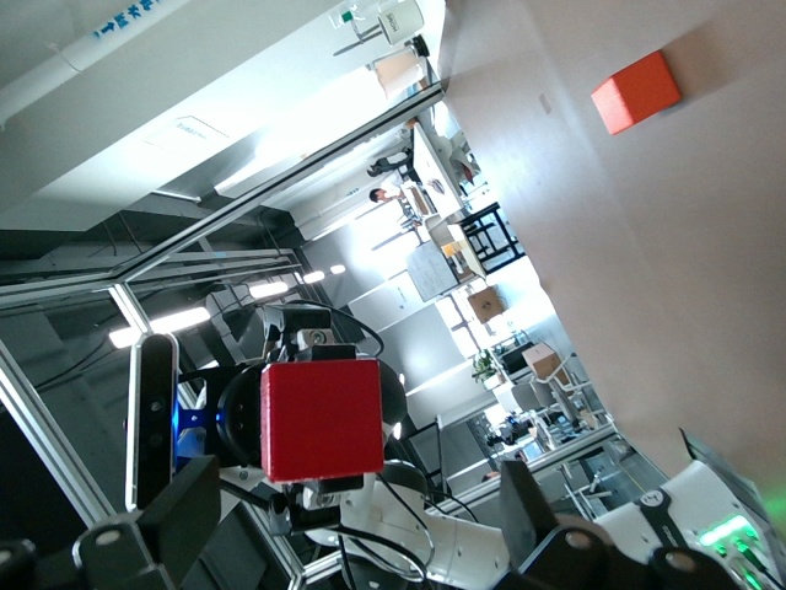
* **the red block at column 642, row 89 left/right from fingers:** right 241 mm
* **TCP to the red block at column 642, row 89 along tool axis:** 296 mm
* **Fingers up or down in cam image for the red block at column 642, row 89:** up
